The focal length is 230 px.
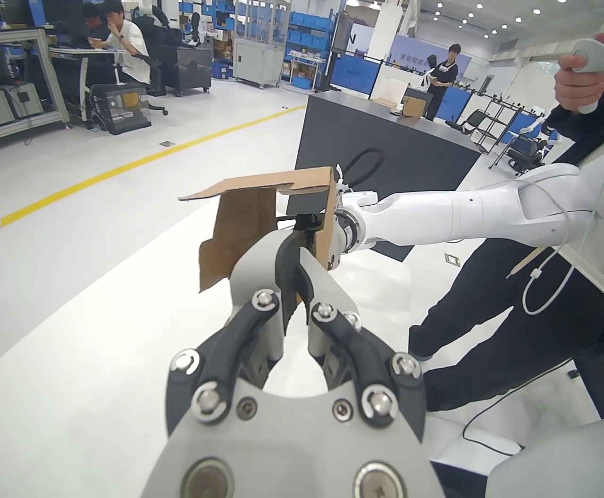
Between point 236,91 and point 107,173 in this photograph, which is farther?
point 236,91

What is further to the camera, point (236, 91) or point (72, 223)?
point (236, 91)

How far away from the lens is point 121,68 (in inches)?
88.72

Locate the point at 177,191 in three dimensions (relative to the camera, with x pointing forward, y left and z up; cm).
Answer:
(174.6, 91.6, 47.2)

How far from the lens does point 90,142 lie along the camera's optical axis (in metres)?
2.010

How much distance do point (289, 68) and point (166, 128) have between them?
16.157 feet

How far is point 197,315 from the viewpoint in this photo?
1.349 ft

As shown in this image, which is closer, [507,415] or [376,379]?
[376,379]

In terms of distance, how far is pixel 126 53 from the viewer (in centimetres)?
211.0

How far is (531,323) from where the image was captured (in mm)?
495

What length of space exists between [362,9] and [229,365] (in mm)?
8069

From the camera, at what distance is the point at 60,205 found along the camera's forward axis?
139.6 centimetres

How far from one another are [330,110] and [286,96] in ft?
15.952

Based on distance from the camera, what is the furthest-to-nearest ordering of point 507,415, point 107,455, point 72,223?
1. point 72,223
2. point 507,415
3. point 107,455

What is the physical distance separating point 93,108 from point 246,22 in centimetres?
441.5

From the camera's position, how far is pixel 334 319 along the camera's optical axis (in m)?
0.088

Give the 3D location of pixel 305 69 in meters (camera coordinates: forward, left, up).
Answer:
(5.682, -0.284, 4.742)

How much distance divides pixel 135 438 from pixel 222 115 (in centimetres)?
375.6

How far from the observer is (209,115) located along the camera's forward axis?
309.8 cm

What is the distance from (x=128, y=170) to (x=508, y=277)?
2428 millimetres

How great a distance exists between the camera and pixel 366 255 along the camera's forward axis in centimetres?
60.5

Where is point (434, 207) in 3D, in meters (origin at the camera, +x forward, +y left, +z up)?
(0.340, -0.215, 0.067)

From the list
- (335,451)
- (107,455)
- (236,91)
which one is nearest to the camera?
(335,451)
